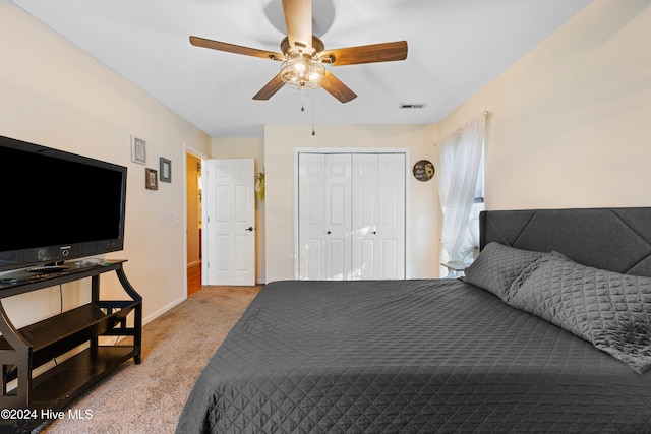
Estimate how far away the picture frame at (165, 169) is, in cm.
324.6
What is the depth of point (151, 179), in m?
2.955
